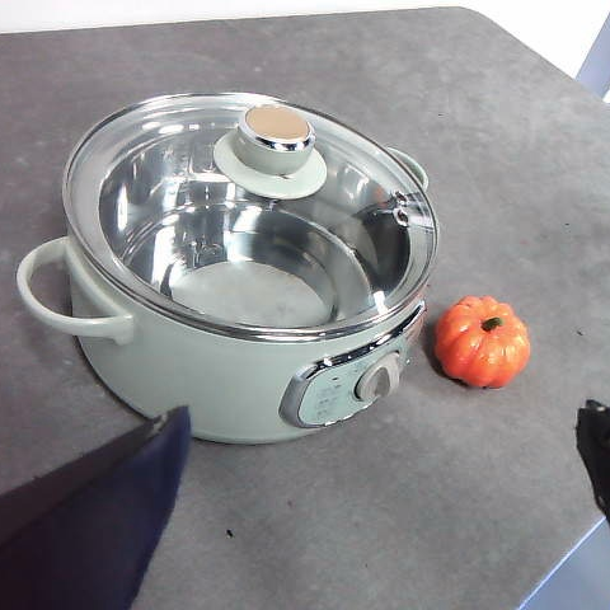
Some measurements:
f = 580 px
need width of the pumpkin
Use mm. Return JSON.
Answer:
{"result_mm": 79}
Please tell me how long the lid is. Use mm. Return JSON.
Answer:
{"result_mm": 240}
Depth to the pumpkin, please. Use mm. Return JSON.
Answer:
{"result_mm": 481}
